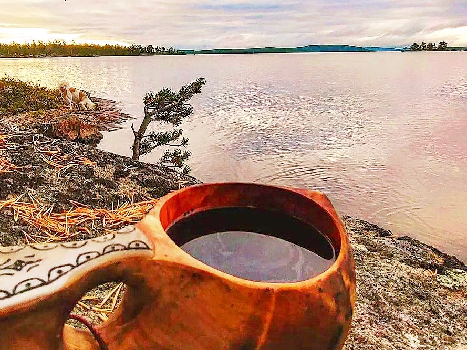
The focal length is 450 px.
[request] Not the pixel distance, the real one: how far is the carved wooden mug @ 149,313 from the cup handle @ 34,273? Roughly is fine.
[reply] 49mm
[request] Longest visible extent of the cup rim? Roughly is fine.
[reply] 87mm
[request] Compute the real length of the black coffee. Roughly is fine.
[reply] 76mm
